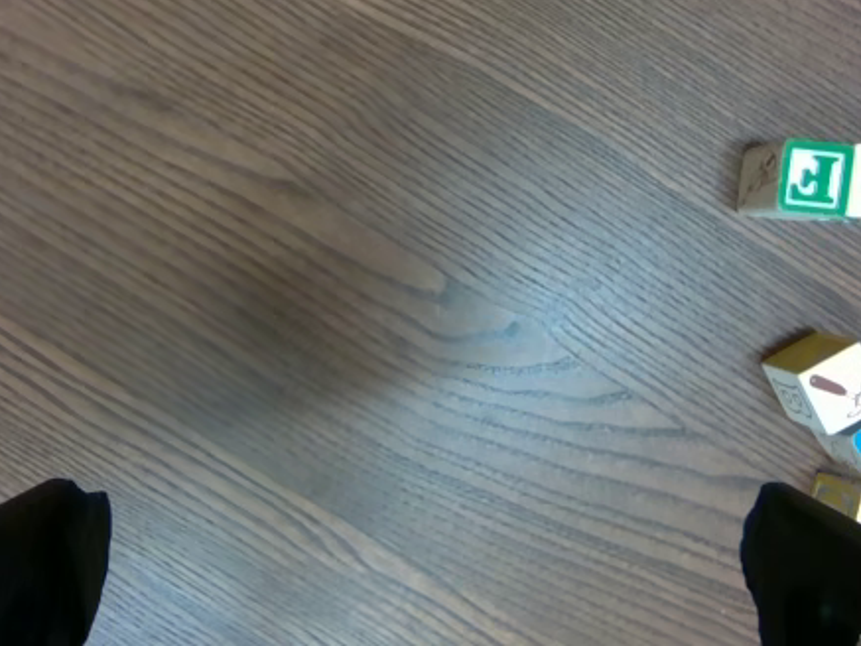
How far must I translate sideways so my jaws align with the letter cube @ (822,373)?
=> Something like 179 millimetres right.
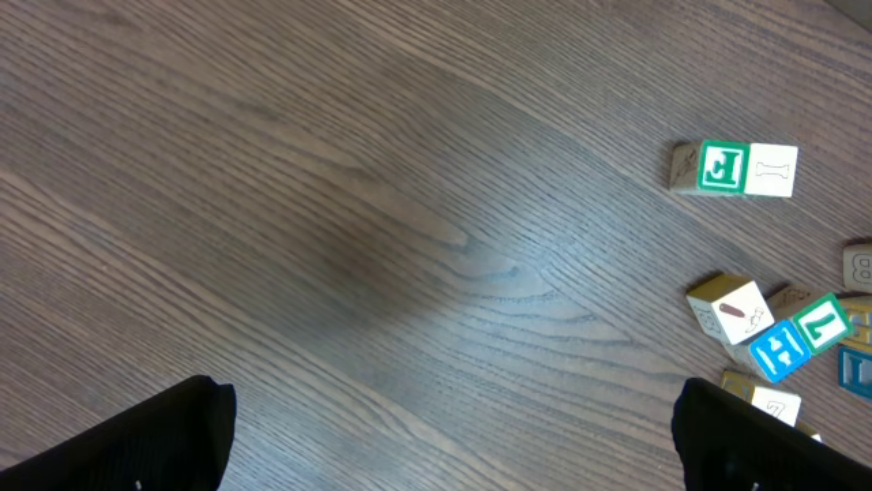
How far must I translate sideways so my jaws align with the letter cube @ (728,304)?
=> Something like 179 millimetres right.
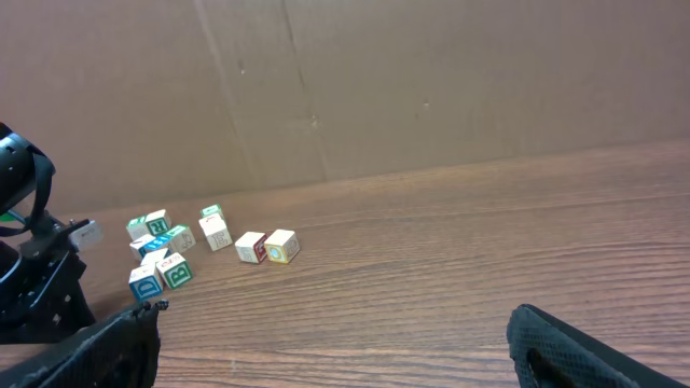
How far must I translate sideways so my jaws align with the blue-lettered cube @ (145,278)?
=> Something like 245 millimetres left.
